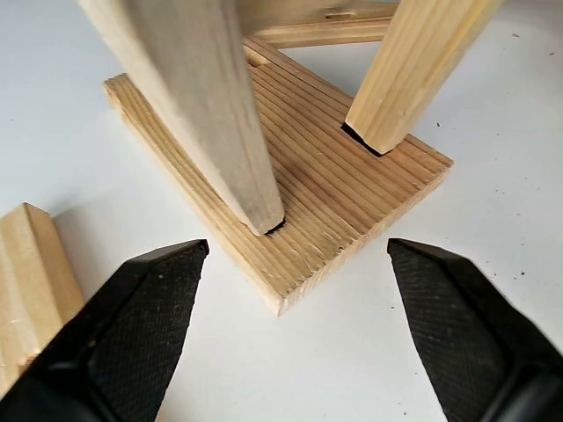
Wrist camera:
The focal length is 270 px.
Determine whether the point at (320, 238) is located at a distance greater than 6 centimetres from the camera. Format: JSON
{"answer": true}
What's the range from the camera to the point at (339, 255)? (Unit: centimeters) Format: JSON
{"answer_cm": 14.2}
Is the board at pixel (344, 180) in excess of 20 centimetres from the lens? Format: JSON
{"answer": false}
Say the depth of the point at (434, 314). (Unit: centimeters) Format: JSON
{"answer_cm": 7.0}
